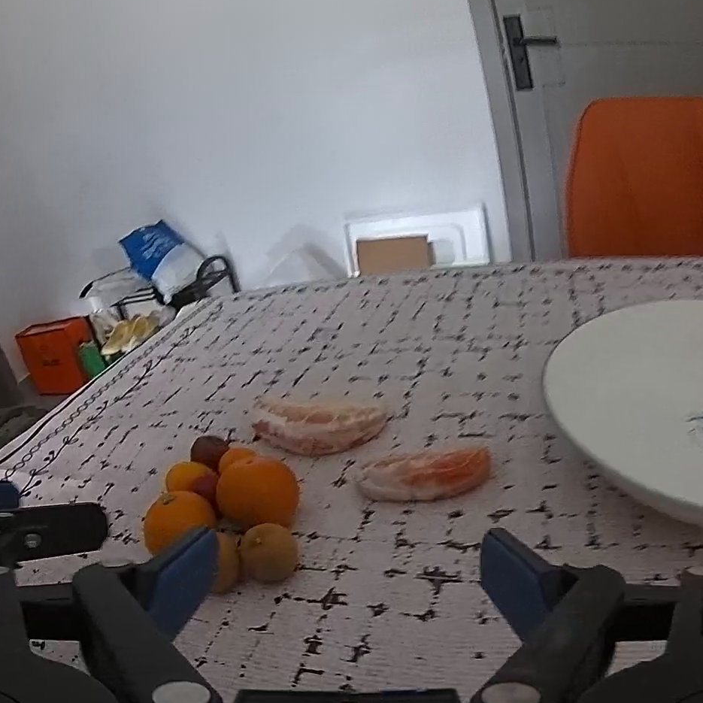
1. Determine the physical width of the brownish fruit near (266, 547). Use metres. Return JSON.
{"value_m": 0.026}
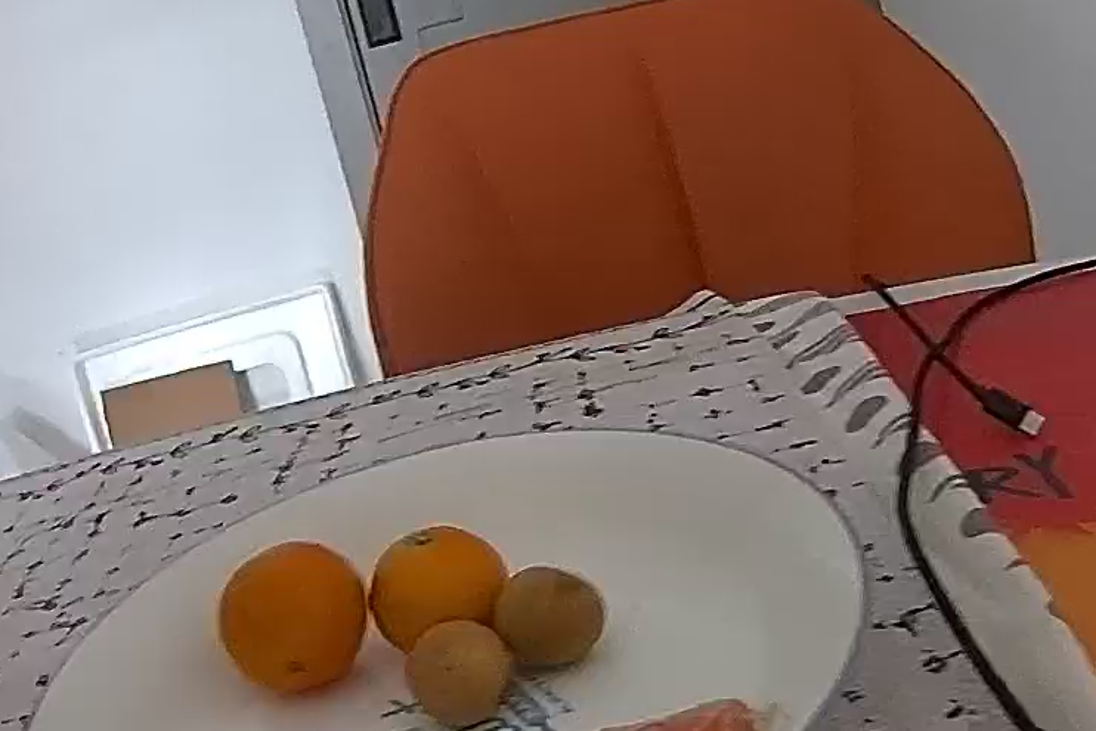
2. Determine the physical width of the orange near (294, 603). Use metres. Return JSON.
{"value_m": 0.038}
